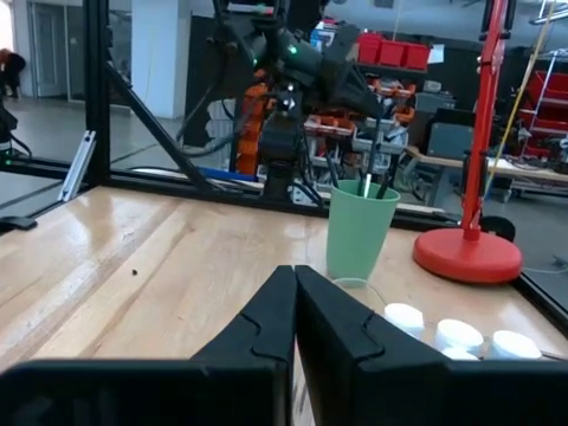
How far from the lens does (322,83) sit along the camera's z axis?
0.479 meters

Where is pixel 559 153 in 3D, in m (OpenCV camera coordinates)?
(1.660, -0.362, 2.456)

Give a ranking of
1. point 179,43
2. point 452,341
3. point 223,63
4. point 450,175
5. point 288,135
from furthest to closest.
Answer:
point 179,43
point 450,175
point 288,135
point 223,63
point 452,341

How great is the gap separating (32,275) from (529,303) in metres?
0.630

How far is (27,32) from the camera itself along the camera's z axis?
4495 mm

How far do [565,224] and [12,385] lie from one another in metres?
4.640

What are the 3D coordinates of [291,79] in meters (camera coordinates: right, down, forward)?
(0.008, -0.166, 0.484)

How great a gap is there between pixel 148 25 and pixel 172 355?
5.168 meters

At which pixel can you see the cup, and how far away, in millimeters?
(360, 231), 484 millimeters

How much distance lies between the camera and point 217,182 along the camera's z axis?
80.1 cm

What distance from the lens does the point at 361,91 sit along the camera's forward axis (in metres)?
0.503

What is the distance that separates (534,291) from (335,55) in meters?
0.410

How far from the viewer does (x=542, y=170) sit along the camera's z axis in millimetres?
2218

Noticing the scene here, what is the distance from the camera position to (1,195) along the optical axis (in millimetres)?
2670

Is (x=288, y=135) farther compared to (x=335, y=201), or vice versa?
(x=288, y=135)

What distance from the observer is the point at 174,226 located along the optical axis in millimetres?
612

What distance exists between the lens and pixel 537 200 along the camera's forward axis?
4.511 m

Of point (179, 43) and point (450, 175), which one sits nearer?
point (450, 175)
